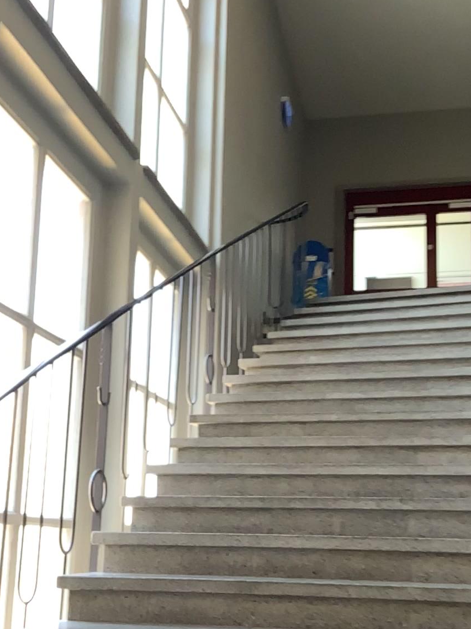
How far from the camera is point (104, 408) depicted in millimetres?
3541

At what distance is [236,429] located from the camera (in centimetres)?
466

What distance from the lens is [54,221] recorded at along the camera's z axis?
443 centimetres

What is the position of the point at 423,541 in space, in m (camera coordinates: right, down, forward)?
(0.74, 0.89, 3.43)

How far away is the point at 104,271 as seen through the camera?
476cm

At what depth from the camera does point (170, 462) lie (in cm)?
441

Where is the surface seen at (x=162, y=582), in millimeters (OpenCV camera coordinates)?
(-276, 1003, 3264)

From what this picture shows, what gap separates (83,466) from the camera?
11.3ft

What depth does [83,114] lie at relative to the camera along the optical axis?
4207 mm

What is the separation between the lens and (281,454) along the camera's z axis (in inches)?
171

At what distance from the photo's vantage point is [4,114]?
3.86m

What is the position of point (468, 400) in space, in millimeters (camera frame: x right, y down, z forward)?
(1239, 456, 4672)
